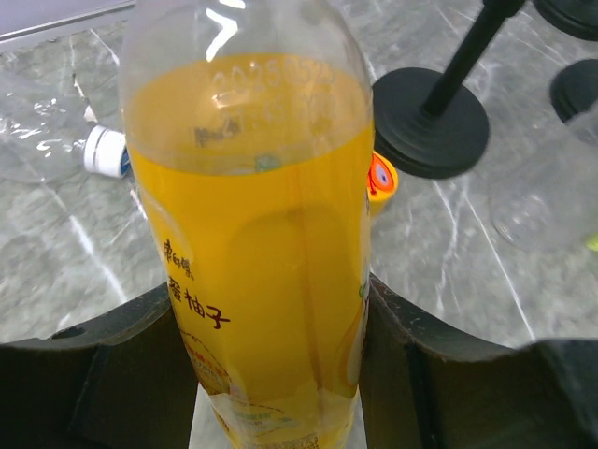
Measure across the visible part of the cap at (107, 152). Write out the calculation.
Actual size ≈ 2.9 cm
Opposite edges: (103, 174), (112, 130)
Apparent size = √((112 - 103)² + (174 - 130)²) = 45 px
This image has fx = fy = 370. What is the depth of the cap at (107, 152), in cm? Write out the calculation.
Depth = focal length · actual size / apparent size = 370 · 2.9 / 45 = 23.8 cm
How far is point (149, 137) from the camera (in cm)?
6.2
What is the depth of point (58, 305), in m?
0.216
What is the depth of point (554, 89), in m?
0.349
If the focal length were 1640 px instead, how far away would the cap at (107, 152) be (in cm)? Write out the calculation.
Depth = focal length · actual size / apparent size = 1640 · 2.9 / 45 = 105.7 cm
